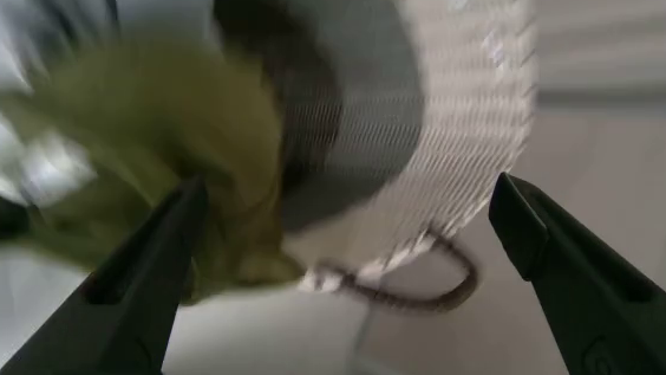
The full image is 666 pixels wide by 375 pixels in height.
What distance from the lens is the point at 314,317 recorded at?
2.885 feet

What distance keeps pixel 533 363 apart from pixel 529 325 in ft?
0.239

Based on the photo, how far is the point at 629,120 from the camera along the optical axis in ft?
2.934

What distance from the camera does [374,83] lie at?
0.600 meters

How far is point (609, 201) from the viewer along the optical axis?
2.716ft

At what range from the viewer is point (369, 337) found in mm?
958

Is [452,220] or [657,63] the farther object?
[657,63]

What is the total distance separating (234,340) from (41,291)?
0.338 m

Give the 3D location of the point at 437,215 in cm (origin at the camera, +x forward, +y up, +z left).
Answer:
(41.9, -3.1, -11.4)

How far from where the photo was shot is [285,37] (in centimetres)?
59.0

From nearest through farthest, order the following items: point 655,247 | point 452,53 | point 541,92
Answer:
point 452,53, point 655,247, point 541,92

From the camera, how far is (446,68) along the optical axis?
20.56 inches

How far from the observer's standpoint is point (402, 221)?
1.411ft

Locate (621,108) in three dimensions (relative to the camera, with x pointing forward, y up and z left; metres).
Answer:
(0.920, 0.188, -0.687)

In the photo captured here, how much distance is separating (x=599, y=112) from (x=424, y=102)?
636mm

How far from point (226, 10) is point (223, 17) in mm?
16

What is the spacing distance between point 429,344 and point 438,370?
2.30 inches

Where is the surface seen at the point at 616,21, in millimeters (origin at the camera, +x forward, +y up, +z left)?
(962, 410, -704)

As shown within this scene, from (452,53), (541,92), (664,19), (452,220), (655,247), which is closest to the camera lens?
(452,220)

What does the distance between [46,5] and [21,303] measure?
52.4 cm

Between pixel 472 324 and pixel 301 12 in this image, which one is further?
pixel 472 324

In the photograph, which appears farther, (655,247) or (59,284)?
(655,247)

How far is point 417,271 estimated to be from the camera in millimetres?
971
